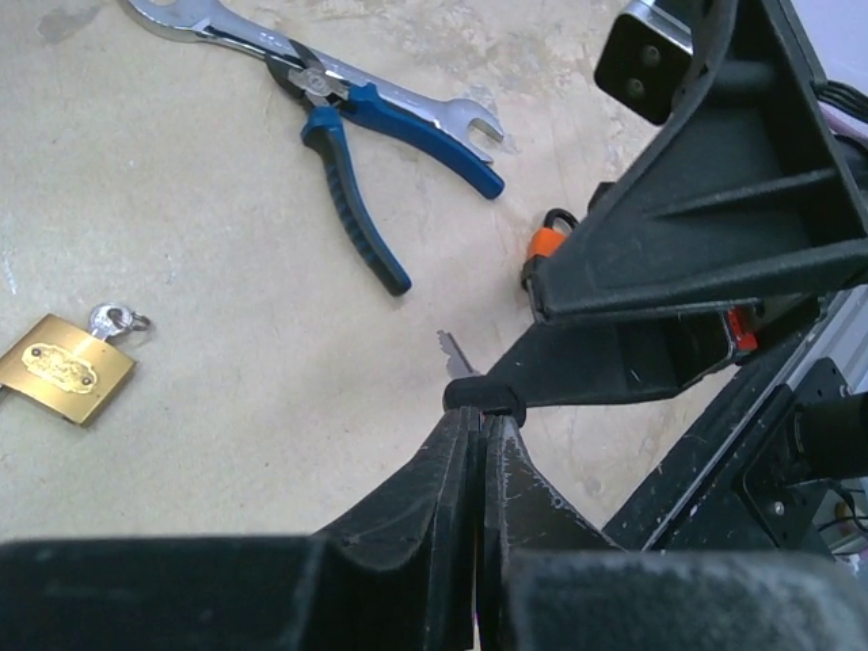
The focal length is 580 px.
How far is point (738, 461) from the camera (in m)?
0.44
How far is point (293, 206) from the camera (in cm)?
31.0
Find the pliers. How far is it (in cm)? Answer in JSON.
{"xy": [330, 98], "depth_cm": 32.6}
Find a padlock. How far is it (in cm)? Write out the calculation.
Position in the image: (63, 366)
Endpoints: (7, 352), (79, 424)
Apparent size = √((79 - 7)² + (424 - 352)²) = 102 px
Actual size ≈ 3.7 cm
Distance = focal length × actual size / apparent size = 580 × 3.7 / 102 = 21.0 cm
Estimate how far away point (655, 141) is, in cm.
15.5
